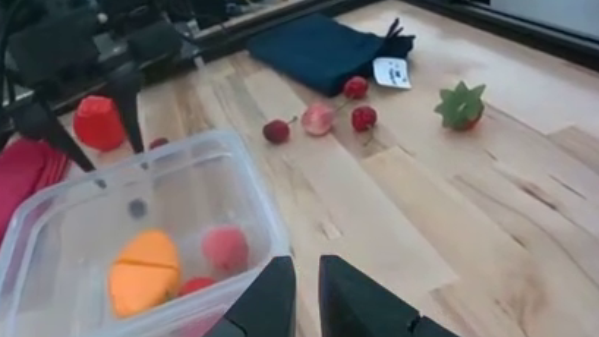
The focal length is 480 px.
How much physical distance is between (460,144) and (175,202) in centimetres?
23.3

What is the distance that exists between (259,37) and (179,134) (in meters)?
0.231

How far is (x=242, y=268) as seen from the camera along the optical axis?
31.7cm

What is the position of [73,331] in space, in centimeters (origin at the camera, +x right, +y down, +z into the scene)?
(-15.3, 11.1, 30.5)

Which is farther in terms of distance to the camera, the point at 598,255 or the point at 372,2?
the point at 372,2

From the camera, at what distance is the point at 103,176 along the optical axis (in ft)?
1.107

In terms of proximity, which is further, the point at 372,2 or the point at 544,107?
the point at 372,2

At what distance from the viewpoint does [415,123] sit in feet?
1.422

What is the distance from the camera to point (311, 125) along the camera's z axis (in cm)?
45.0

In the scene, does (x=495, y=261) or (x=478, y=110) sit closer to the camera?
(x=495, y=261)

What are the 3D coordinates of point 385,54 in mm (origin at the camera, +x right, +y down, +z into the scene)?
(92, -121, 527)

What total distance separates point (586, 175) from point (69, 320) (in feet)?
1.192

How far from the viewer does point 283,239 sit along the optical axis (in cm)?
23.7

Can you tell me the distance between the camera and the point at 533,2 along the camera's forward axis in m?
2.763

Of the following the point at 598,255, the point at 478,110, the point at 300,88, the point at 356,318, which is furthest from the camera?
the point at 300,88

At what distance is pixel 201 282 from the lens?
0.284 metres

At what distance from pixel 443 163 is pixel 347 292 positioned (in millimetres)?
311

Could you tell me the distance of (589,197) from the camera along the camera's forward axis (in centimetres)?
31.5

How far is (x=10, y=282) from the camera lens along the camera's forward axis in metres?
0.265

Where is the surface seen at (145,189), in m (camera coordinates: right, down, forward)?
(-0.117, 0.016, 0.354)

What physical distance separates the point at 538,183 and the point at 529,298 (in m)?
0.102

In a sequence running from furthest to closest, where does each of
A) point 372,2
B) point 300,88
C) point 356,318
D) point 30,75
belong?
point 372,2, point 300,88, point 30,75, point 356,318

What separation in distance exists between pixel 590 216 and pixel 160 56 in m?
0.326
